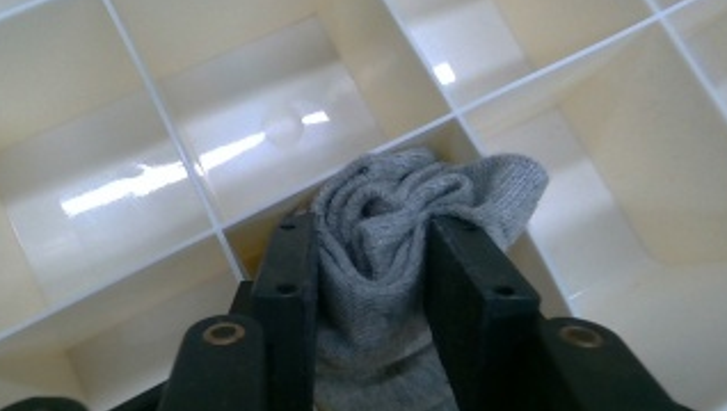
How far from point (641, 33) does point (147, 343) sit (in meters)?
0.15

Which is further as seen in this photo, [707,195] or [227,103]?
[227,103]

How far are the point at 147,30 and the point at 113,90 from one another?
2.4cm

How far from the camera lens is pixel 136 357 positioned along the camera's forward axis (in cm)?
13.3

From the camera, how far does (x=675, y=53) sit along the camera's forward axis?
4.87 inches

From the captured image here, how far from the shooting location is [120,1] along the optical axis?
0.378 ft

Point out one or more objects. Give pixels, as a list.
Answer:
- rolled grey sock (392, 197)
- cream compartment box (152, 92)

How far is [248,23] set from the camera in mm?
149

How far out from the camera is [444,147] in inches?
4.61

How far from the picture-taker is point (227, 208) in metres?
0.15

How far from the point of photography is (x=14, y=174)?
13.9 centimetres

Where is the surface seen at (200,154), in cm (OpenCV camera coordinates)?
(-5.0, -1.6, 14.8)

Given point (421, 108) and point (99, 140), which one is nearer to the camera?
point (421, 108)

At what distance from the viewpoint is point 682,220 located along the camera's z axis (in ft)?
0.47

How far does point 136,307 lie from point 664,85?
5.74 inches

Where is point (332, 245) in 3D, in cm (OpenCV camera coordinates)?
(-0.6, 0.7, 8.9)

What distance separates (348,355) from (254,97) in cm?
9.6

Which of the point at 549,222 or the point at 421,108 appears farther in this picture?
the point at 549,222
